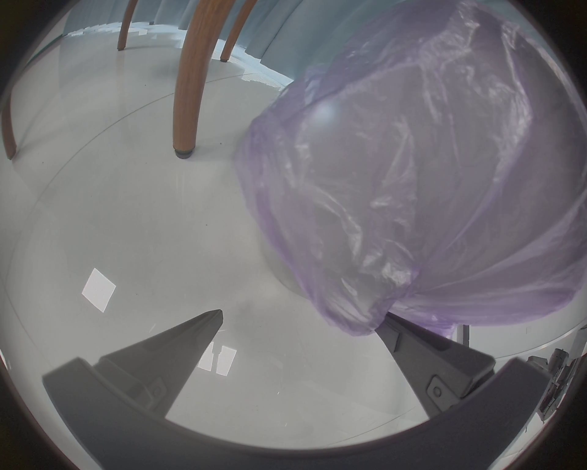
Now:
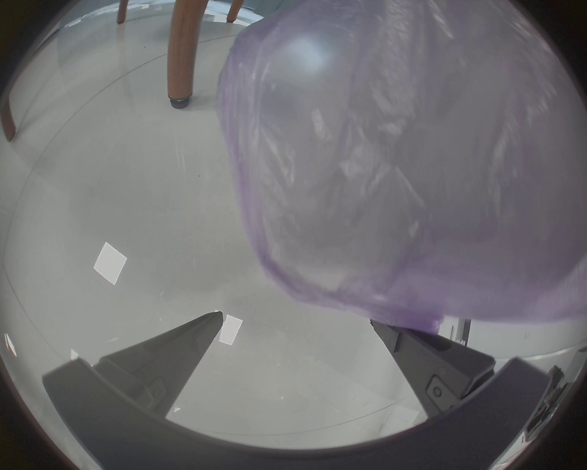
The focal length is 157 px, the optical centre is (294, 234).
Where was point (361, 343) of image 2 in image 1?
[356, 361]
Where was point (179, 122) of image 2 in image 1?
[185, 172]
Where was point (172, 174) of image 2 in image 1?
[183, 223]
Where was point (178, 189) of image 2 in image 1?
[189, 237]
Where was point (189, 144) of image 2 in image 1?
[195, 195]
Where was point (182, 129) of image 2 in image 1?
[188, 180]
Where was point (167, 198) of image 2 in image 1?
[180, 246]
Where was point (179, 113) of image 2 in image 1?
[183, 162]
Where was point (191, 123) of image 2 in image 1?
[196, 174]
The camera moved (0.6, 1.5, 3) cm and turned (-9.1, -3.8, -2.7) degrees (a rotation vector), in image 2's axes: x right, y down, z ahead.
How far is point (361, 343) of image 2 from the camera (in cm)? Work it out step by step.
In image 1: (356, 361)
Lens distortion: too large to triangulate
Depth ≈ 19.3 cm
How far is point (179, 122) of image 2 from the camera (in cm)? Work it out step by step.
In image 1: (185, 172)
Lens distortion: too large to triangulate
Depth ≈ 12.0 cm
